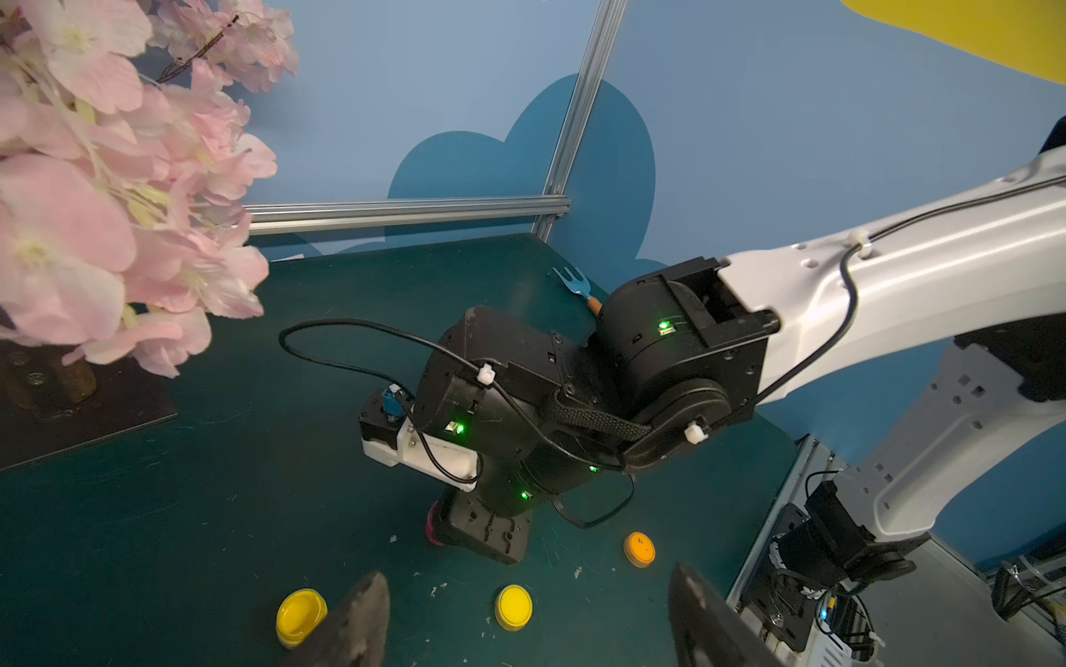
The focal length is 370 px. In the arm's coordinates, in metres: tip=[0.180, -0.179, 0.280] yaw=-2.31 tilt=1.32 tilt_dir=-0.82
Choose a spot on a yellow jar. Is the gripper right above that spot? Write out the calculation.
Yellow jar: pixel (300, 615)
Going straight down, the gripper lands: below the picture
Error right in the picture ≈ -0.095 m
Error up in the picture ≈ 0.054 m
Picture right, in the arm's axes = (cos(yaw), sin(yaw)) = (cos(-2.31), sin(-2.31)) = (-0.674, -0.739)
Picture up, in the arm's axes = (-sin(yaw), cos(yaw)) = (0.739, -0.674)
Move = error right * picture right + error up * picture up = -0.095 * (-0.674, -0.739) + 0.054 * (0.739, -0.674) = (0.104, 0.034) m
Target = tip + move = (0.180, -0.179) + (0.104, 0.034) = (0.284, -0.145) m
Length of the move = sqrt(0.104^2 + 0.034^2) = 0.109 m
Lined up (within 0.02 m)? 0.109 >= 0.02, so no
